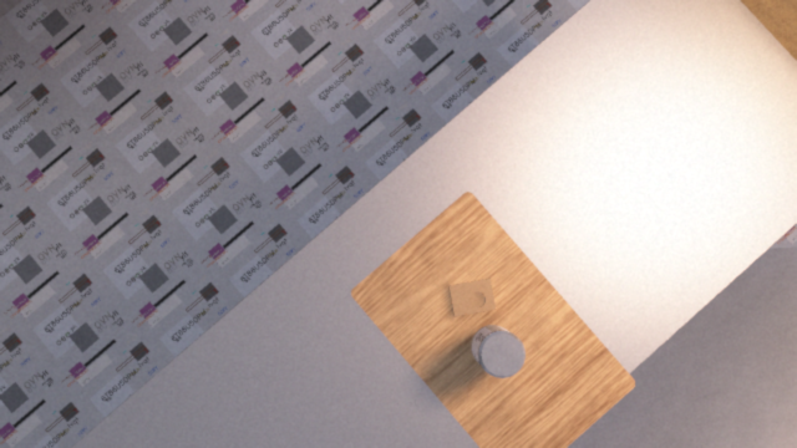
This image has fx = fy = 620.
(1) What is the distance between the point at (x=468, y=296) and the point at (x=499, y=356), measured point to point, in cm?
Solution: 13.9
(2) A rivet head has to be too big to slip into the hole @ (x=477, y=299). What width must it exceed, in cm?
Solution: 2.7
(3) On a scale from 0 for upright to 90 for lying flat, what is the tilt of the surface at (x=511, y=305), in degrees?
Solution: 90
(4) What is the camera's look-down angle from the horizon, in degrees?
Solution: 86
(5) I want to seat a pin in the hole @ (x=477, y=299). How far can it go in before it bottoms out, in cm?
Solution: 0.5
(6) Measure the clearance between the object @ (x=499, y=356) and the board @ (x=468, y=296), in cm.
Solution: 2.5
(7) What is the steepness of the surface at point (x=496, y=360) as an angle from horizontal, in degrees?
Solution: 0
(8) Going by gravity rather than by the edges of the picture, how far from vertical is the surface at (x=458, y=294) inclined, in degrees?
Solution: 89
